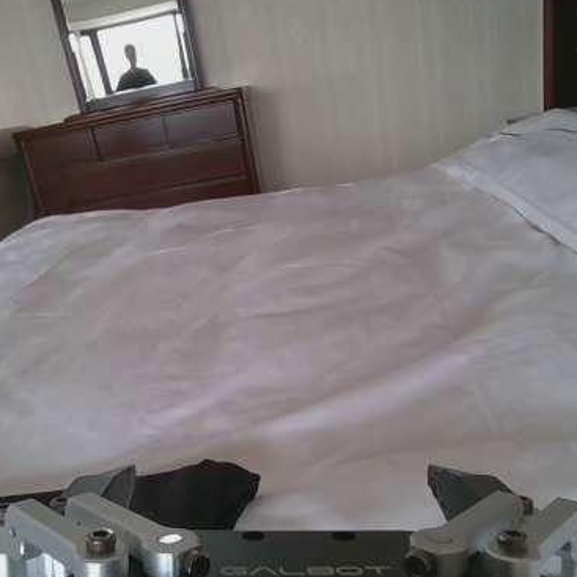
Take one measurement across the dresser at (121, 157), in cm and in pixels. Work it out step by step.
Physical size ~ 113.3 cm
Edge pixels: (27, 172), (248, 138)
Apparent size = sqrt((248 - 27)**2 + (172 - 138)**2) = 224 px
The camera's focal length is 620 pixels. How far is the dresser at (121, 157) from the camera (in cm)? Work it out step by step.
Depth = focal length * physical size / apparent size = 620 * 113.3 / 224 = 313.6 cm
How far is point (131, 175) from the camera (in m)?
3.086
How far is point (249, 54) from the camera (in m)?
3.291
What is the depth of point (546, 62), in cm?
315.0
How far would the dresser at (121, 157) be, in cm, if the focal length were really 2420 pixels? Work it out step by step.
Depth = focal length * physical size / apparent size = 2420 * 113.3 / 224 = 1224.0 cm
